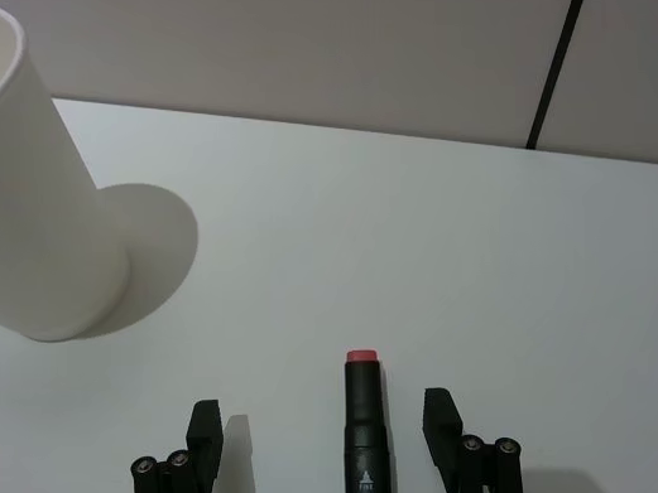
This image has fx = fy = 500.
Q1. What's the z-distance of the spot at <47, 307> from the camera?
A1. About 19.2 cm from the camera.

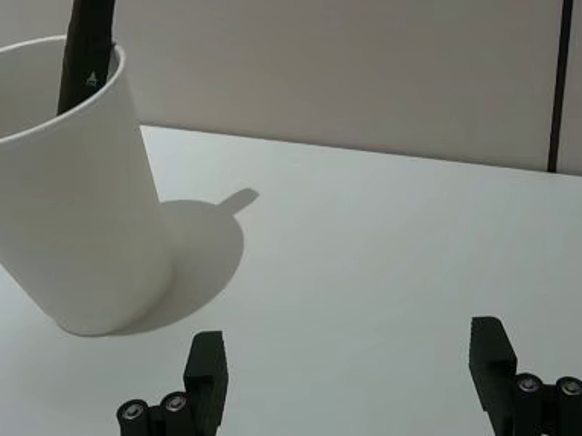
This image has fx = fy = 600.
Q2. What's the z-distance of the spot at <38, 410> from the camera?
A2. About 26.6 cm from the camera.

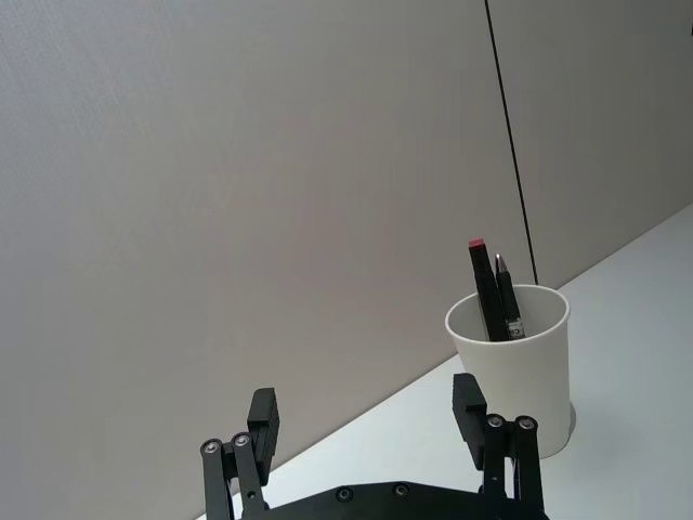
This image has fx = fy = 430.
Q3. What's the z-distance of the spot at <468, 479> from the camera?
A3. About 33.7 cm from the camera.

